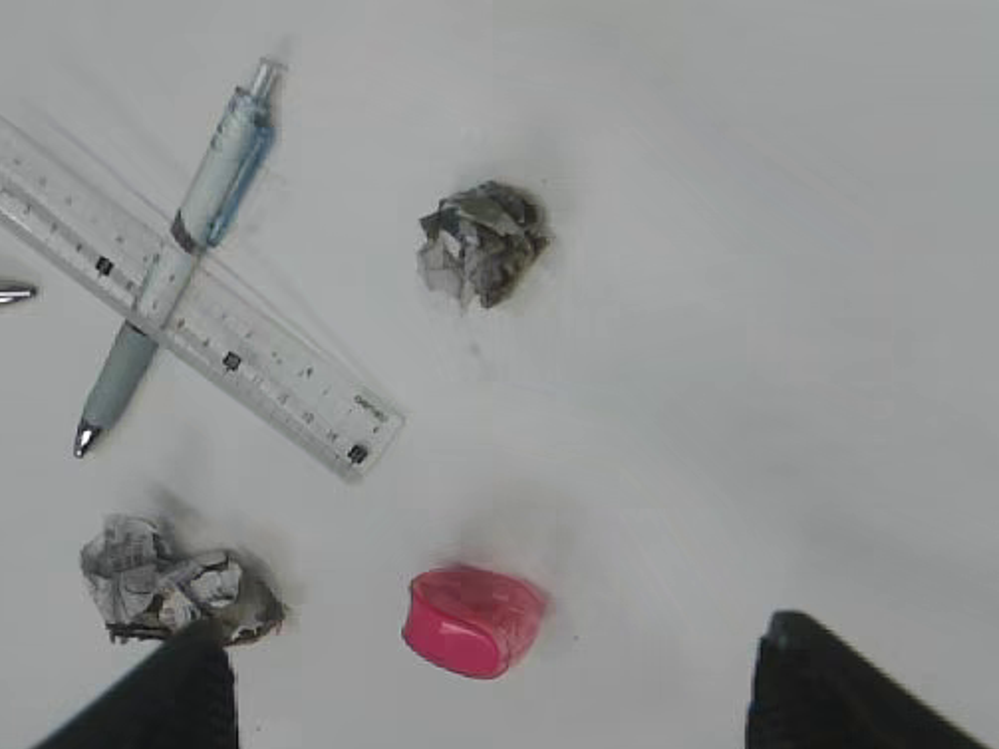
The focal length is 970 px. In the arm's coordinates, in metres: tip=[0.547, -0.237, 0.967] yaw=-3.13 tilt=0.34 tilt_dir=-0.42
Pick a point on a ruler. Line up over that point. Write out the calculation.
Ruler: pixel (239, 346)
Spot straight below the gripper: (663, 362)
Error right in the picture ≈ -0.134 m
Error up in the picture ≈ -0.001 m
Picture right, in the arm's axes = (cos(yaw), sin(yaw)) = (cos(-3.13), sin(-3.13)) = (-1.000, -0.012)
Picture up, in the arm's axes = (-sin(yaw), cos(yaw)) = (0.012, -1.000)
Move = error right × picture right + error up × picture up = -0.134 × (-1.000, -0.012) + (-0.001) × (0.012, -1.000) = (0.134, 0.003) m
Goal = tip + move = (0.547, -0.237) + (0.134, 0.003) = (0.681, -0.234) m
Length of the move = √(0.134² + 0.003²) = 0.134 m
Lined up before the move (within 0.02 m)? 0.134 ≥ 0.02, so no
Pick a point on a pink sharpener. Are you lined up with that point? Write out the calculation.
Pink sharpener: pixel (473, 624)
Spot straight below the gripper: (663, 362)
Error right in the picture ≈ -0.046 m
Error up in the picture ≈ -0.071 m
Picture right, in the arm's axes = (cos(yaw), sin(yaw)) = (cos(-3.13), sin(-3.13)) = (-1.000, -0.012)
Picture up, in the arm's axes = (-sin(yaw), cos(yaw)) = (0.012, -1.000)
Move = error right × picture right + error up × picture up = -0.046 × (-1.000, -0.012) + (-0.071) × (0.012, -1.000) = (0.045, 0.072) m
Goal = tip + move = (0.547, -0.237) + (0.045, 0.072) = (0.592, -0.165) m
Length of the move = √(0.045² + 0.072²) = 0.085 m
Lined up (within 0.02 m)? 0.085 ≥ 0.02, so no
